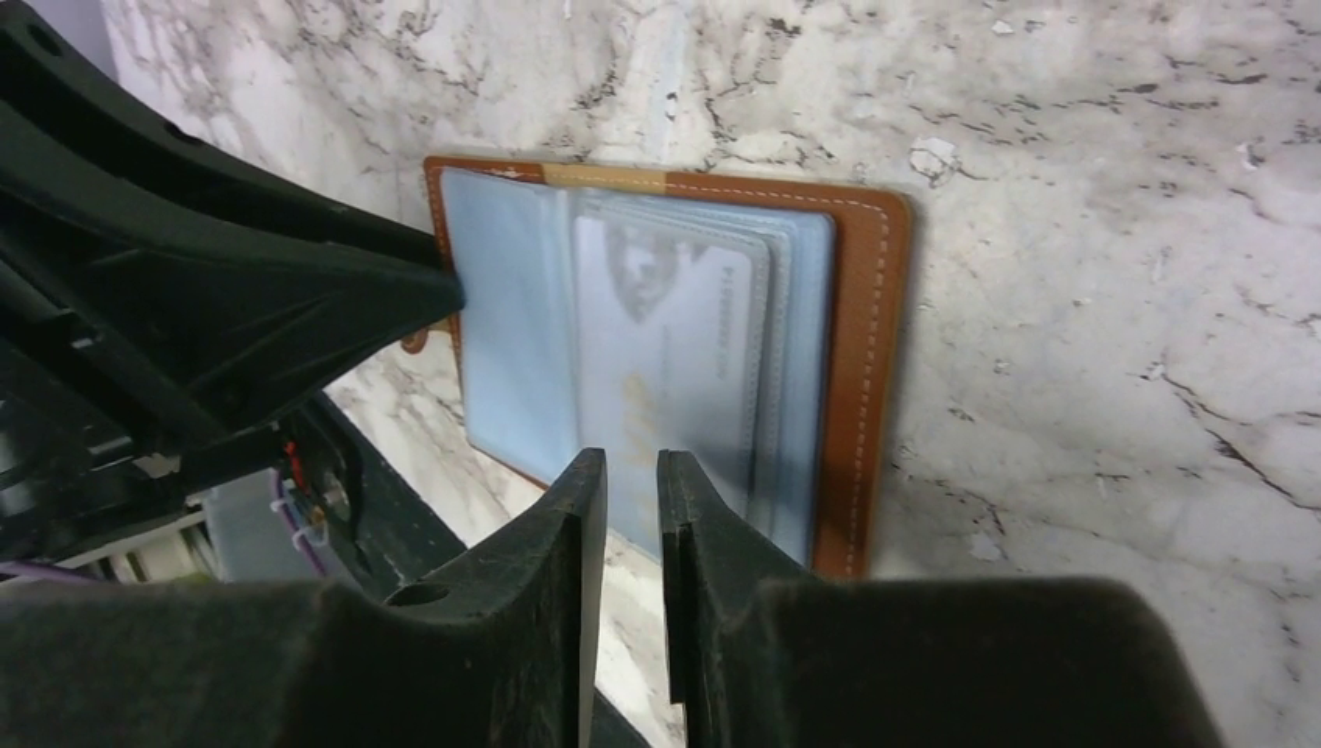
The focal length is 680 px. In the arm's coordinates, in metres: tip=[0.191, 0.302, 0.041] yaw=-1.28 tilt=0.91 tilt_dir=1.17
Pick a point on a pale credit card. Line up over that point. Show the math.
Pale credit card: pixel (672, 320)
Where the gripper would land: (694, 434)
Error right in the image ≈ -0.008 m
Error up in the image ≈ 0.026 m
Image right, in the arm's axes = (cos(yaw), sin(yaw)) = (cos(-1.28), sin(-1.28)) = (0.287, -0.958)
Image up, in the arm's axes = (-sin(yaw), cos(yaw)) = (0.958, 0.287)
Move = error right × image right + error up × image up = -0.008 × (0.287, -0.958) + 0.026 × (0.958, 0.287) = (0.023, 0.015) m
Goal = tip + move = (0.191, 0.302) + (0.023, 0.015) = (0.214, 0.317) m
Distance to move = √(0.023² + 0.015²) = 0.027 m
Lined up already (within 0.02 m)? 0.027 ≥ 0.02, so no
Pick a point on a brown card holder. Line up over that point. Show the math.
Brown card holder: pixel (868, 211)
Where the gripper would land: (694, 434)
Error right in the image ≈ 0.036 m
Error up in the image ≈ 0.055 m
Image right, in the arm's axes = (cos(yaw), sin(yaw)) = (cos(-1.28), sin(-1.28)) = (0.287, -0.958)
Image up, in the arm's axes = (-sin(yaw), cos(yaw)) = (0.958, 0.287)
Move = error right × image right + error up × image up = 0.036 × (0.287, -0.958) + 0.055 × (0.958, 0.287) = (0.063, -0.019) m
Goal = tip + move = (0.191, 0.302) + (0.063, -0.019) = (0.254, 0.283) m
Distance to move = √(0.063² + (-0.019)²) = 0.066 m
Lined up already (within 0.02 m)? 0.066 ≥ 0.02, so no
